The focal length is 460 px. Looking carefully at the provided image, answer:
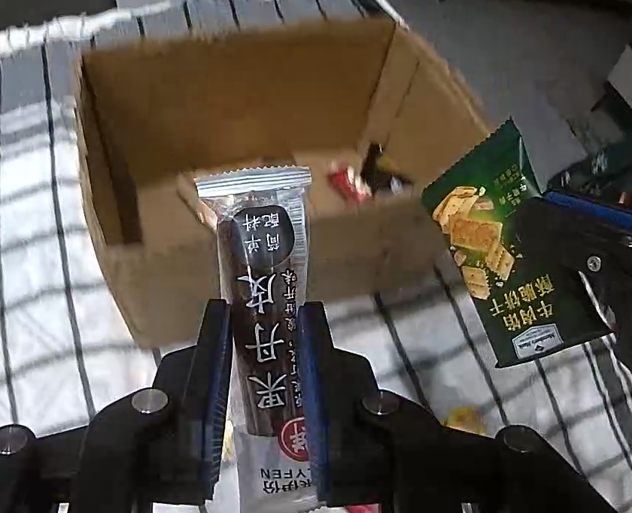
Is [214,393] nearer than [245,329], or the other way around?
[214,393]

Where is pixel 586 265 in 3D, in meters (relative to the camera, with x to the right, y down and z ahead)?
(0.082, 0.005, 0.124)

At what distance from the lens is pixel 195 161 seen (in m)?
0.363

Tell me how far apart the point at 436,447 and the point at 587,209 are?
103 mm

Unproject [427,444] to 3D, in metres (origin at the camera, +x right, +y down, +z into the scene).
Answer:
(0.020, 0.033, 0.074)

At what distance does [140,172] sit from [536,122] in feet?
5.856

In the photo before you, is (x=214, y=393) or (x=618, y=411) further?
(x=618, y=411)

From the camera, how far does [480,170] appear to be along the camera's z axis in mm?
173

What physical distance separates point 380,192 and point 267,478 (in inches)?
11.38

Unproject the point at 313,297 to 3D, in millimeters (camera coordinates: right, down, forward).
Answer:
(-2, 28, 318)

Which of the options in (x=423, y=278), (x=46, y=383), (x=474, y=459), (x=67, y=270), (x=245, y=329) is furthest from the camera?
(x=423, y=278)

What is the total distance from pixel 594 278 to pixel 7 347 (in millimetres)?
357

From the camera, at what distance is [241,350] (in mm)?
119

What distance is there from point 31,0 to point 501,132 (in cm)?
61.1

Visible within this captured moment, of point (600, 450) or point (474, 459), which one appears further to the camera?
point (600, 450)

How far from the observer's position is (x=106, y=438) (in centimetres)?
6.9

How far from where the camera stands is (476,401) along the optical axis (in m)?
0.339

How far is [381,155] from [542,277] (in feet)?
0.794

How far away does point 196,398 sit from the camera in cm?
8.4

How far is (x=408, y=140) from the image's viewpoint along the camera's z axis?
0.353 m

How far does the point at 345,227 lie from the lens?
0.230m

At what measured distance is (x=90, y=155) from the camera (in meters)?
0.222

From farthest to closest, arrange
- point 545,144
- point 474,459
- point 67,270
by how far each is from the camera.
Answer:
point 545,144
point 67,270
point 474,459
